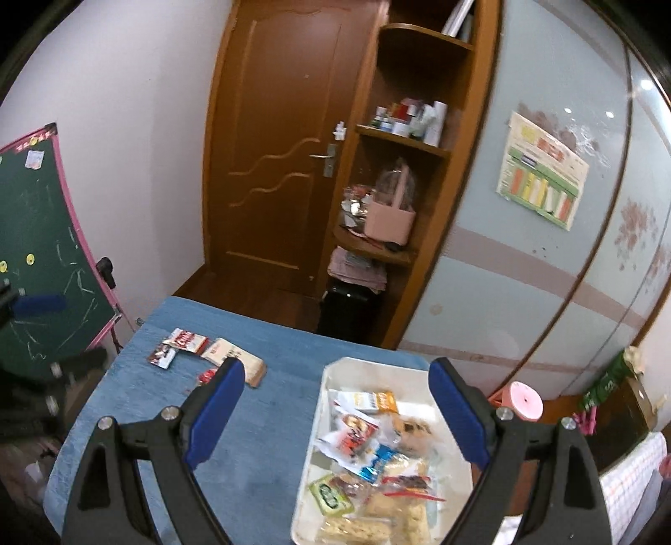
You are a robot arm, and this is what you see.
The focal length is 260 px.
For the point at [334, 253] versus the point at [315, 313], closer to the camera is the point at [334, 253].
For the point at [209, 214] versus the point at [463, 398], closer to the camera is the point at [463, 398].
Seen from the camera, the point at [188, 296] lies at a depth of 4.9 feet.
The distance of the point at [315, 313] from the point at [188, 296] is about 2.8 feet.
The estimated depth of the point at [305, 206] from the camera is 4.7 feet.
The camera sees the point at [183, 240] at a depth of 4.5 feet.
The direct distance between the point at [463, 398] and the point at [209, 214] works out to 5.8 feet.
